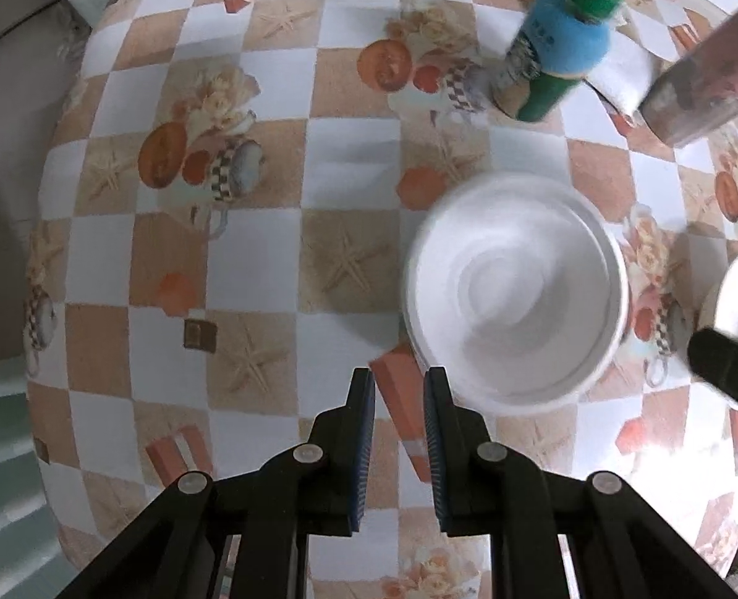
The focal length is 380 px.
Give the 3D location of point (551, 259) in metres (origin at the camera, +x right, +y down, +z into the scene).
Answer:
(0.115, -0.025, 0.219)

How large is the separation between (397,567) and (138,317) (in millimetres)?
248

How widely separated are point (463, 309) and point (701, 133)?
0.261 metres

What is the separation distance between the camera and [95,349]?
220 mm

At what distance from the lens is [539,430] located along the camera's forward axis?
0.738ft

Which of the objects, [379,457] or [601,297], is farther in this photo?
[379,457]

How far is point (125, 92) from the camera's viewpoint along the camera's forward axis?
0.744 ft

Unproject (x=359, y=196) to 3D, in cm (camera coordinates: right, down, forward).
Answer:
(-0.6, -6.4, 23.1)

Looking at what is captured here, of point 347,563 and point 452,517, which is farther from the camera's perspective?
point 347,563

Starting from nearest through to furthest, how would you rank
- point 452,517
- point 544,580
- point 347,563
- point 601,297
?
point 544,580
point 452,517
point 601,297
point 347,563

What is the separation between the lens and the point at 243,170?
231 millimetres

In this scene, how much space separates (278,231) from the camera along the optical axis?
0.752 ft

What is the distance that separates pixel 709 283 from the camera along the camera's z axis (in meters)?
0.231

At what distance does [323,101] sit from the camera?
0.234m

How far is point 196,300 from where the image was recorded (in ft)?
0.743

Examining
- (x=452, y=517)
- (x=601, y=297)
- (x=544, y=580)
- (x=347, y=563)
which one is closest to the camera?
(x=544, y=580)

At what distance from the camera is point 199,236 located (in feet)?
0.749

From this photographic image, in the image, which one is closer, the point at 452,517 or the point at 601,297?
the point at 452,517

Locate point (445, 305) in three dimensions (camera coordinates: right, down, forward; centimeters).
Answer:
(4.5, 0.4, 21.9)

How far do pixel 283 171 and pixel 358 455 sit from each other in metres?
0.196

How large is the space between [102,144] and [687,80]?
0.454 metres

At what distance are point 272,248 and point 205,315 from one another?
61 mm

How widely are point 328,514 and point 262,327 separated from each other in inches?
6.69
